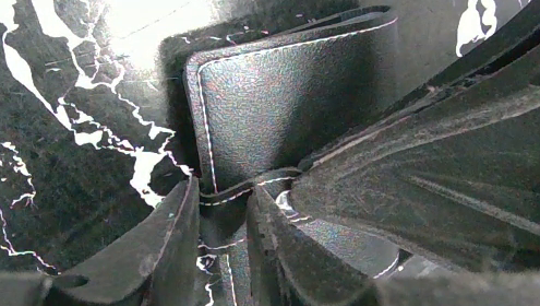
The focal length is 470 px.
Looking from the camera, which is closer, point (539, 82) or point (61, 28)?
point (539, 82)

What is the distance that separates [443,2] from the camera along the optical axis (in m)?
0.184

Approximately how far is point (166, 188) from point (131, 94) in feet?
0.115

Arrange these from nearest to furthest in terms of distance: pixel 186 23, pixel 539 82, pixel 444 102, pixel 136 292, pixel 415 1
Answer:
pixel 136 292, pixel 539 82, pixel 444 102, pixel 186 23, pixel 415 1

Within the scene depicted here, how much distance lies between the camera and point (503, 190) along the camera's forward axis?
119 mm

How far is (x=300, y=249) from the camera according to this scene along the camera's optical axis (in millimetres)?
93

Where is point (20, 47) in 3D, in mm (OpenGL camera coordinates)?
(-66, 28, -117)

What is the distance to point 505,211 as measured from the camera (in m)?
0.115

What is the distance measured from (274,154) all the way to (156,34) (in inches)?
2.09

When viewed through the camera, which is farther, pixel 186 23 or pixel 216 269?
pixel 216 269

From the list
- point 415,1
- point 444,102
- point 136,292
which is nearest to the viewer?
point 136,292

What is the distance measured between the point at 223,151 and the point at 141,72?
0.114 ft

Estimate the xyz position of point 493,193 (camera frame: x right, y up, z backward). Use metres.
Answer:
(0.054, -0.010, -0.119)

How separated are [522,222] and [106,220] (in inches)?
4.56

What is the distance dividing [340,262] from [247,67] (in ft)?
0.236

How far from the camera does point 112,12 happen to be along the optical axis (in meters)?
0.125

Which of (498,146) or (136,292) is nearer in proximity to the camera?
(136,292)

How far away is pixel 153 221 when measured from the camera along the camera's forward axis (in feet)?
0.348

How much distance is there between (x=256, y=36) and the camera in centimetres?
15.0

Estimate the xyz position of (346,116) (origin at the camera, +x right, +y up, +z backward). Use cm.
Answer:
(2.5, 1.2, -16.2)

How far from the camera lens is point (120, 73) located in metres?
0.133

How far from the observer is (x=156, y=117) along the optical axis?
14.4 centimetres
